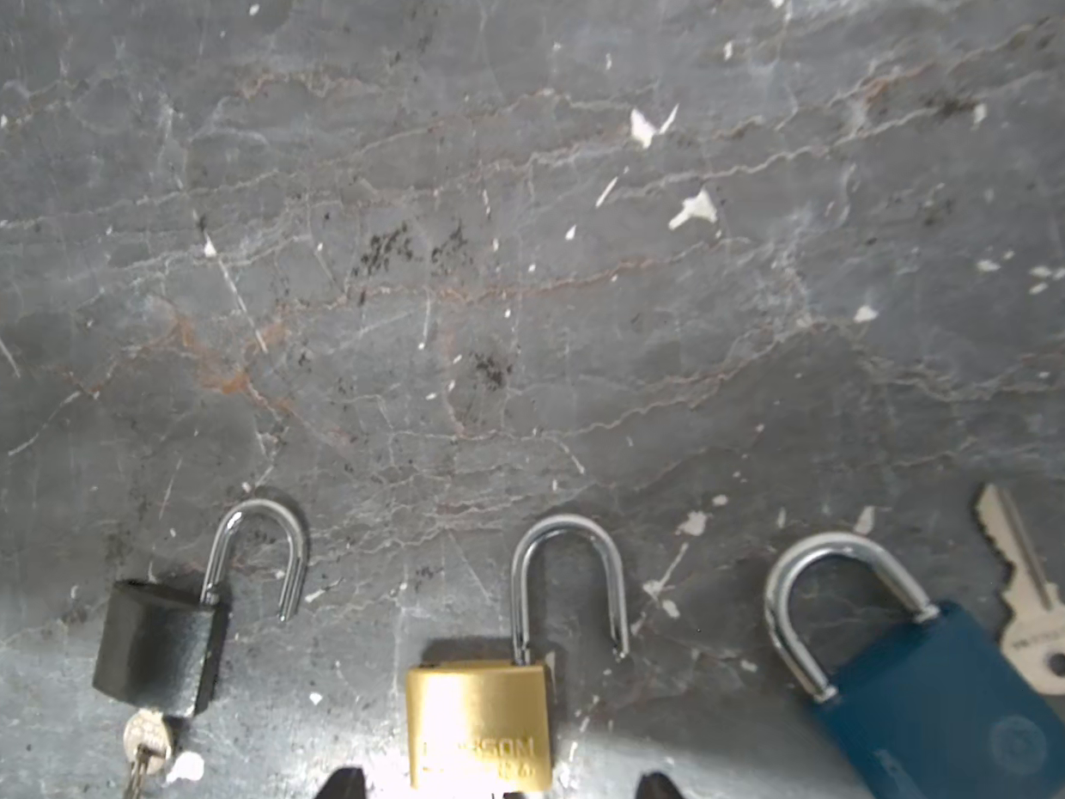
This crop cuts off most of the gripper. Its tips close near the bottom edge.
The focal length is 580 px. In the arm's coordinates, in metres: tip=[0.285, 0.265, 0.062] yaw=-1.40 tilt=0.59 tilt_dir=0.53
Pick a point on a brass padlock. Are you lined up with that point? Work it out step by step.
Brass padlock: at (477, 705)
Spot straight below the gripper: (535, 711)
Error right in the image ≈ -0.014 m
Error up in the image ≈ 0.000 m
Image right, in the arm's axes = (cos(yaw), sin(yaw)) = (cos(-1.40), sin(-1.40)) = (0.170, -0.985)
Image up, in the arm's axes = (-sin(yaw), cos(yaw)) = (0.985, 0.170)
Move = error right * image right + error up * image up = -0.014 * (0.170, -0.985) + 0.000 * (0.985, 0.170) = (-0.002, 0.014) m
New position = tip + move = (0.285, 0.265) + (-0.002, 0.014) = (0.283, 0.279) m
Distance to move = sqrt((-0.002)^2 + 0.014^2) = 0.014 m
Lined up (within 0.02 m)? 0.014 < 0.02, so yes
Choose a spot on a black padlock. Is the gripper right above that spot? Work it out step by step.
Black padlock: at (167, 626)
Spot straight below the gripper: (535, 711)
Error right in the image ≈ -0.100 m
Error up in the image ≈ 0.015 m
Image right, in the arm's axes = (cos(yaw), sin(yaw)) = (cos(-1.40), sin(-1.40)) = (0.170, -0.985)
Image up, in the arm's axes = (-sin(yaw), cos(yaw)) = (0.985, 0.170)
Move = error right * image right + error up * image up = -0.100 * (0.170, -0.985) + 0.015 * (0.985, 0.170) = (-0.002, 0.101) m
New position = tip + move = (0.285, 0.265) + (-0.002, 0.101) = (0.283, 0.366) m
Distance to move = sqrt((-0.002)^2 + 0.101^2) = 0.101 m
Lined up (within 0.02 m)? 0.101 >= 0.02, so no
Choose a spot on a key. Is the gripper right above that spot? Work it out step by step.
Key: at (1055, 651)
Spot straight below the gripper: (535, 711)
Error right in the image ≈ 0.110 m
Error up in the image ≈ 0.016 m
Image right, in the arm's axes = (cos(yaw), sin(yaw)) = (cos(-1.40), sin(-1.40)) = (0.170, -0.985)
Image up, in the arm's axes = (-sin(yaw), cos(yaw)) = (0.985, 0.170)
Move = error right * image right + error up * image up = 0.110 * (0.170, -0.985) + 0.016 * (0.985, 0.170) = (0.034, -0.106) m
New position = tip + move = (0.285, 0.265) + (0.034, -0.106) = (0.319, 0.159) m
Distance to move = sqrt(0.034^2 + (-0.106)^2) = 0.111 m
Lined up (within 0.02 m)? 0.111 >= 0.02, so no
